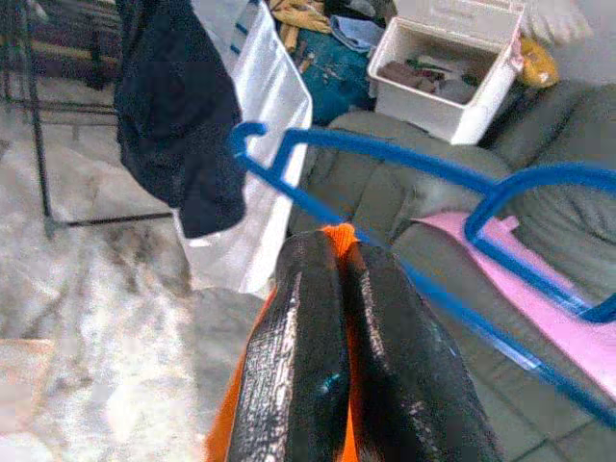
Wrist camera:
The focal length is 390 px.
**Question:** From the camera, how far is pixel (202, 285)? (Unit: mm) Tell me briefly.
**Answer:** Measured from the camera, pixel (202, 285) is 1091 millimeters away.

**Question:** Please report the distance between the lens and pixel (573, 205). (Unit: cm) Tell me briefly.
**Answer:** The range from the camera to pixel (573, 205) is 97.9 centimeters.

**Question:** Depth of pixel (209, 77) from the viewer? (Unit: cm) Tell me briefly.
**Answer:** From the viewpoint of this photo, pixel (209, 77) is 60.9 centimeters away.

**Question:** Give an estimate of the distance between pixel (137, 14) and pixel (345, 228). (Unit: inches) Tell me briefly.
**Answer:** The Euclidean distance from pixel (137, 14) to pixel (345, 228) measures 26.4 inches.

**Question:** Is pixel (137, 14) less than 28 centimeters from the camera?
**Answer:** no

